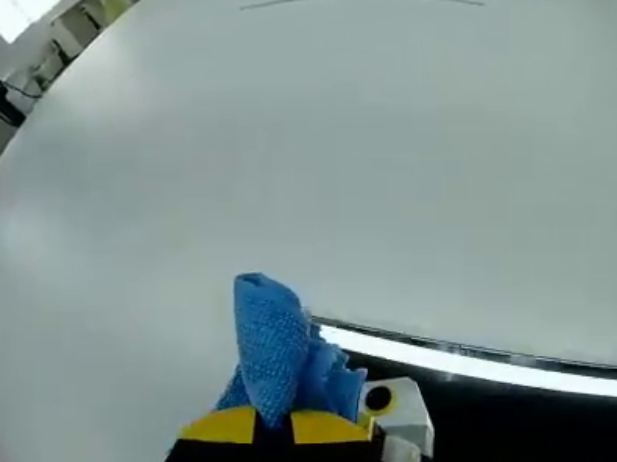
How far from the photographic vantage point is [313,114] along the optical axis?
213 millimetres

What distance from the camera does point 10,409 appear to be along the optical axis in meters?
0.146

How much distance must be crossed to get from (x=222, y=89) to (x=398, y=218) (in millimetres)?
189

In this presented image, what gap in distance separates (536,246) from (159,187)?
0.236 metres

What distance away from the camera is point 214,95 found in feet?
0.835

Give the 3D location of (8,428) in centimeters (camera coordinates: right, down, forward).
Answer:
(-23.1, 15.3, 13.8)

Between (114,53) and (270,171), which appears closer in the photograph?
(270,171)

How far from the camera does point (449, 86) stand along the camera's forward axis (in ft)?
0.665

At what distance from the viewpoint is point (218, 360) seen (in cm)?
14.3

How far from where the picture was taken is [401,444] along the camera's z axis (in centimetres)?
9.9

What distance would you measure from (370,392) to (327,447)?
0.046 metres

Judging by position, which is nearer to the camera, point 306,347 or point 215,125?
point 306,347

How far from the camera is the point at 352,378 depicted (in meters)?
0.107

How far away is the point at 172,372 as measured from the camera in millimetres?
144

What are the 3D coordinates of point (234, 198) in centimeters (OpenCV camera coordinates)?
(-4.3, -2.0, 19.0)

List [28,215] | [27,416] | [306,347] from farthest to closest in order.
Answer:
[28,215]
[27,416]
[306,347]

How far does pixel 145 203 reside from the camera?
0.208 metres

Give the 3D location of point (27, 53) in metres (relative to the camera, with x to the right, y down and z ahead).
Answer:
(-3.533, -2.551, 2.655)

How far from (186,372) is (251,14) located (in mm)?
391

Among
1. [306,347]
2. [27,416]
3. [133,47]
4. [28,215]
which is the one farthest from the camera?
[133,47]

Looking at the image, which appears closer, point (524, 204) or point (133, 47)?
point (524, 204)

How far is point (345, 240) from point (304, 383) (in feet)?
0.257

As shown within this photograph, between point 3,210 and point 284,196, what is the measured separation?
0.391 meters
